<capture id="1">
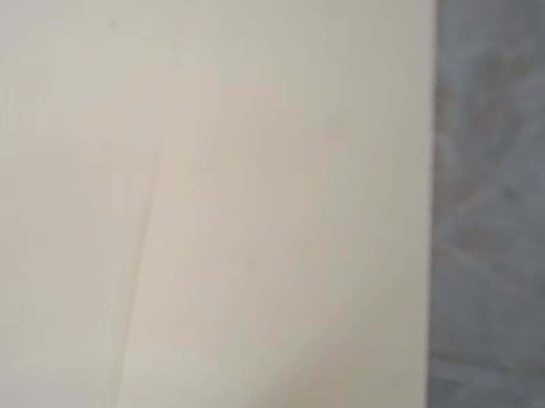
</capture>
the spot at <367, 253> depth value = 7 centimeters.
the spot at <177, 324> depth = 7 centimeters.
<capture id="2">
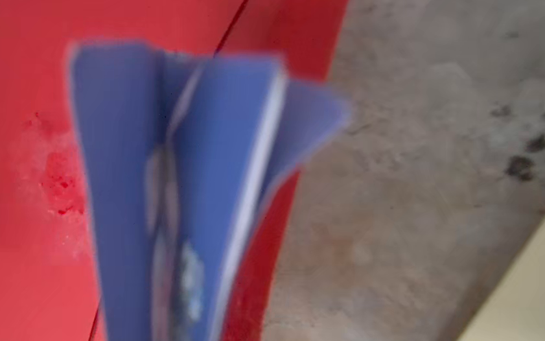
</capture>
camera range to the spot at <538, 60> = 13 centimeters.
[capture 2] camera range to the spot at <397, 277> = 13 centimeters.
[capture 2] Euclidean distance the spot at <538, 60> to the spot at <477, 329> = 6 centimeters.
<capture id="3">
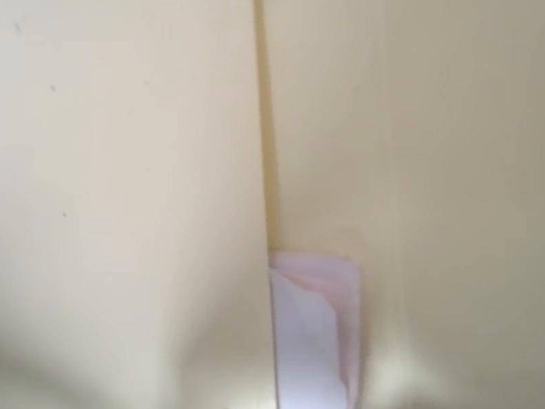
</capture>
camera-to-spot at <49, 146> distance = 9 centimeters.
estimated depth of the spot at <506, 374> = 7 centimeters.
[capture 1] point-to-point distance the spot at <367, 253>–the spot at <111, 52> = 4 centimeters.
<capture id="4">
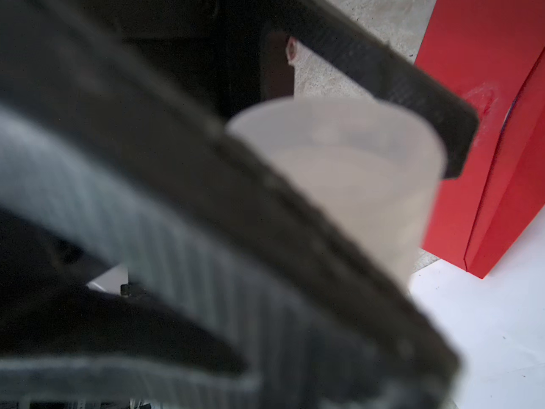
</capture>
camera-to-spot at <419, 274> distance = 23 centimeters.
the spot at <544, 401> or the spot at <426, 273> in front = The spot at <544, 401>.
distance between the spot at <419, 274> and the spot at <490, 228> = 7 centimeters.
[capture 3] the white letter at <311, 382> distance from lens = 9 centimeters.
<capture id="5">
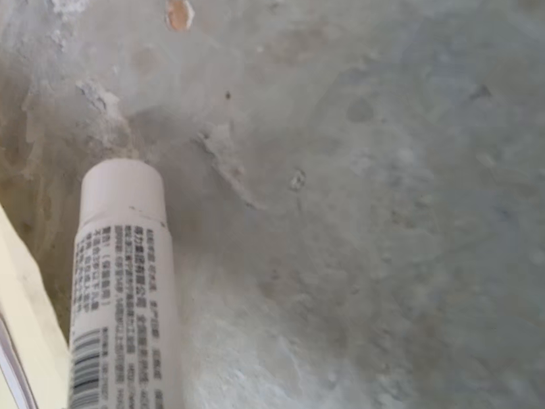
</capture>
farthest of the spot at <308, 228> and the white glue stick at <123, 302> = The spot at <308, 228>.
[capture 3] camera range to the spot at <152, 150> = 8 centimeters.
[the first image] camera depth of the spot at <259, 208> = 7 centimeters.
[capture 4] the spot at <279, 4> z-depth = 8 centimeters.
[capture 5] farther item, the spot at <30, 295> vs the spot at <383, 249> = The spot at <30, 295>.
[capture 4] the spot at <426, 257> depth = 23 centimeters.
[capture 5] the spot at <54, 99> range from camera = 13 centimeters.
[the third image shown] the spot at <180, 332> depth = 9 centimeters.
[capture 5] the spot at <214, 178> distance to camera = 12 centimeters.
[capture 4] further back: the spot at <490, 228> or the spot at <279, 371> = The spot at <490, 228>.
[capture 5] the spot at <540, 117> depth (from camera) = 11 centimeters.
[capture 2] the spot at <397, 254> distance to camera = 13 centimeters.
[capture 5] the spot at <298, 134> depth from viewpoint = 12 centimeters.
